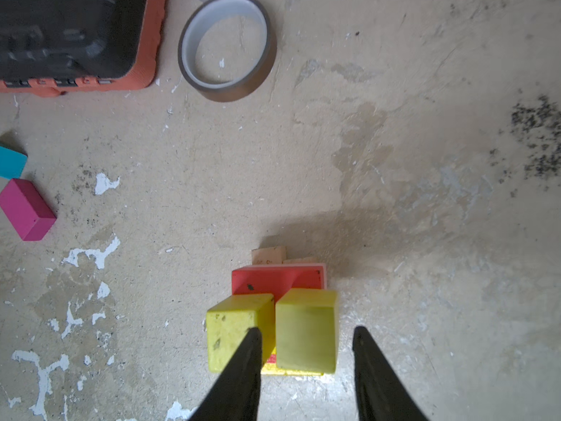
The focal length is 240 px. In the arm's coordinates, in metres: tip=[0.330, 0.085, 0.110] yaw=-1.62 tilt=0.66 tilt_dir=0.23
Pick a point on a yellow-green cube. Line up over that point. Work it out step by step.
Yellow-green cube: at (304, 350)
Spot straight below the gripper: (313, 323)
Offset right in the image ≈ -0.004 m
Offset up in the image ≈ -0.012 m
Image right, in the arm's axes = (cos(yaw), sin(yaw)) = (cos(-1.62), sin(-1.62)) = (-0.049, -0.999)
Image up, in the arm's axes = (-sin(yaw), cos(yaw)) = (0.999, -0.049)
Move = offset right * image right + offset up * image up = -0.004 * (-0.049, -0.999) + (-0.012) * (0.999, -0.049) = (-0.012, 0.005) m
Goal = tip + move = (0.330, 0.085) + (-0.012, 0.005) = (0.318, 0.090) m
Length of the move = sqrt((-0.012)^2 + 0.005^2) = 0.013 m
Already lined up (within 0.02 m)? 0.013 < 0.02, so yes
